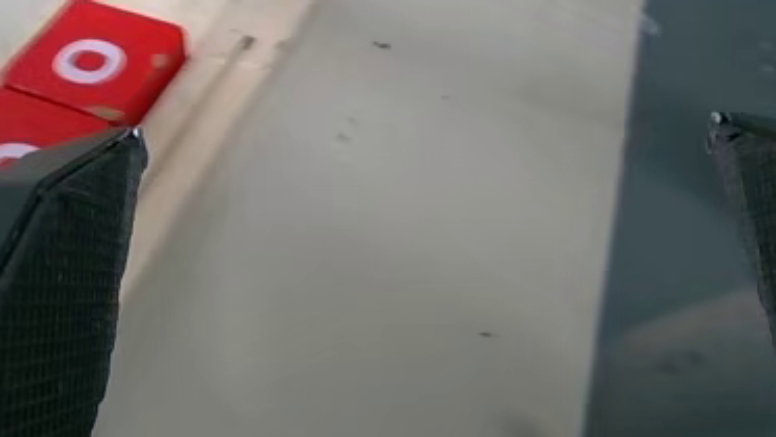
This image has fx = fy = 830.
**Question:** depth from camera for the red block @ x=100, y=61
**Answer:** 0.182 m

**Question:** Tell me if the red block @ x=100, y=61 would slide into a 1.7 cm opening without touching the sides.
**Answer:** no

